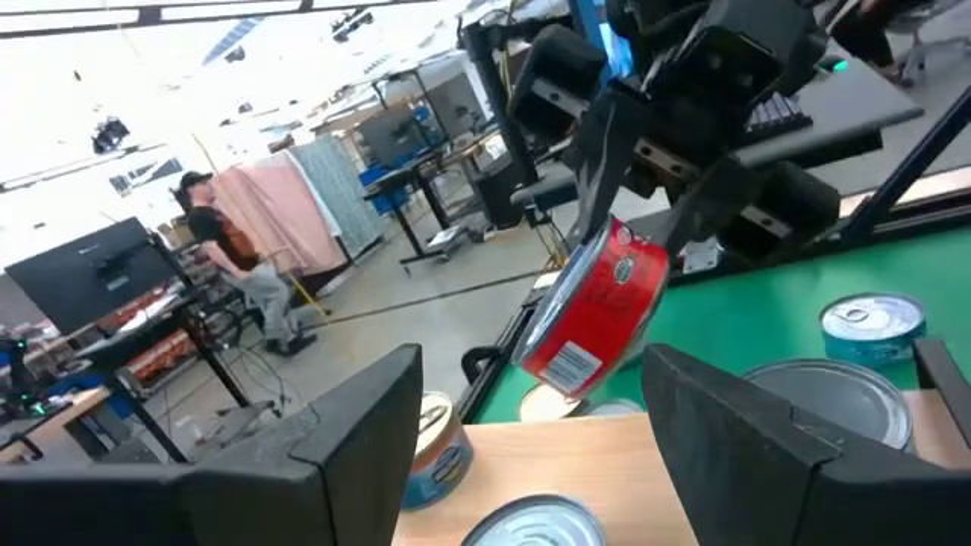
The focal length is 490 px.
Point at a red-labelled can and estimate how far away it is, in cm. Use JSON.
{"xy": [598, 305], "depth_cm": 19.6}
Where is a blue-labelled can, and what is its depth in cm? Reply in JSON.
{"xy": [871, 323], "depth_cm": 47.5}
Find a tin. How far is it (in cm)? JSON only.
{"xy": [838, 389], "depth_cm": 24.2}
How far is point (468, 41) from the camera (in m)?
1.123
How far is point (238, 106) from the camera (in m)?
5.062
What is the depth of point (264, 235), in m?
5.270
